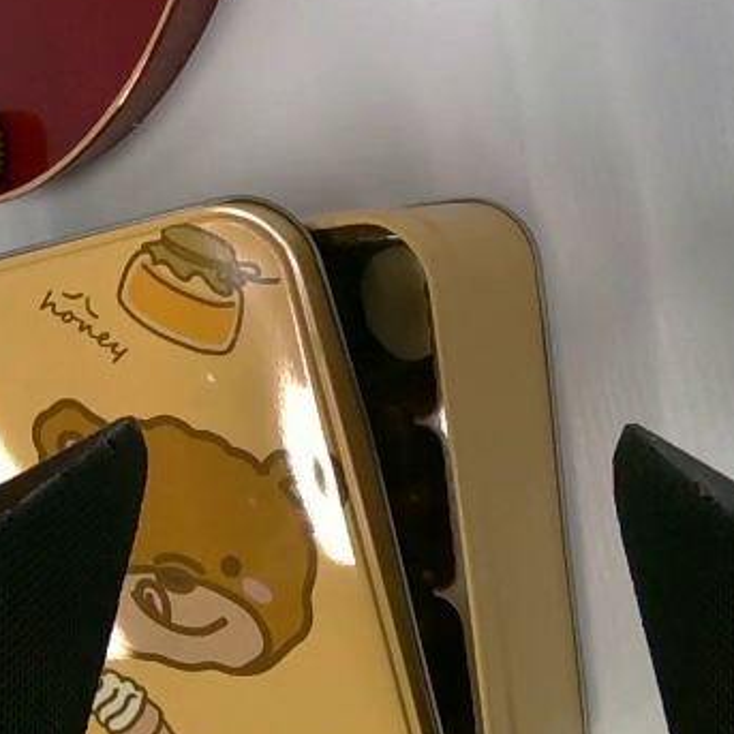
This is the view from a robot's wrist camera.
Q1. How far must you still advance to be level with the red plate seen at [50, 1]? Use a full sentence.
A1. Ignoring sideways offset, the red plate seen at [50, 1] is ahead of the fingertips along the tool axis by 21.2 cm.

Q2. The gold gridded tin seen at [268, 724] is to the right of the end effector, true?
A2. No.

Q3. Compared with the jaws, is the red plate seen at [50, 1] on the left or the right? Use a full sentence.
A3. To grasp the red plate seen at [50, 1], the jaws have to slide left.

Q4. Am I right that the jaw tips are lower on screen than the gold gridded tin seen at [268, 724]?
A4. No.

